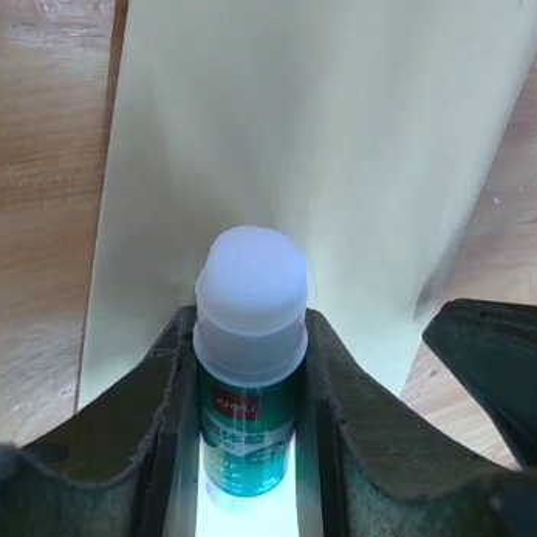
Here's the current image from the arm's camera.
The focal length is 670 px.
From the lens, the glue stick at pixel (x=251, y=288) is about 98 mm away.
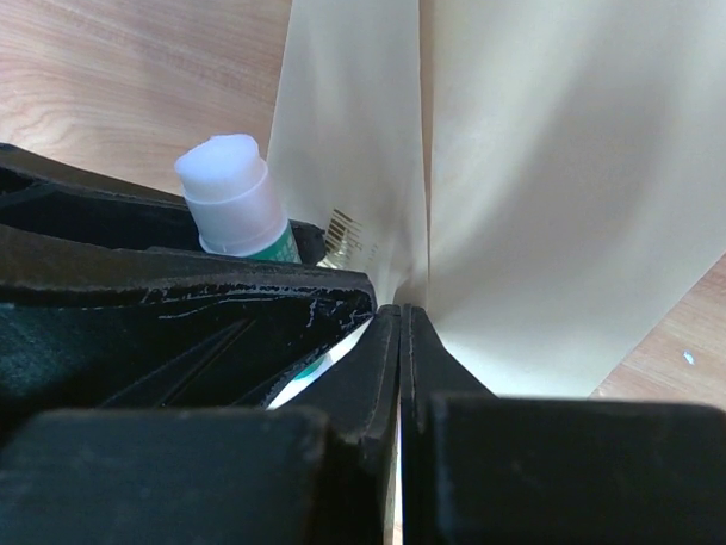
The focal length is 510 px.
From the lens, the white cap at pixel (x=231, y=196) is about 99 mm away.
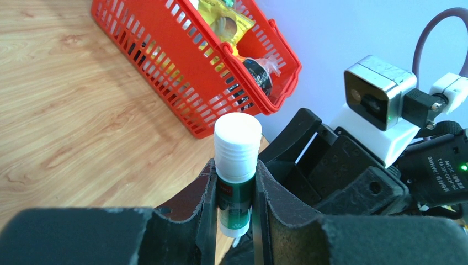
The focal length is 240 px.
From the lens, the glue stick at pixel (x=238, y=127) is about 100 mm away.
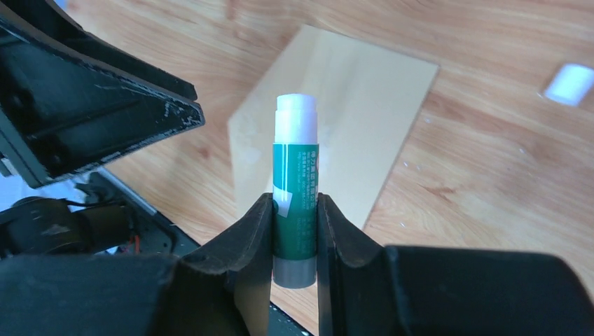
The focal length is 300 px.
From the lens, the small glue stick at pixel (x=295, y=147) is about 119 mm away.
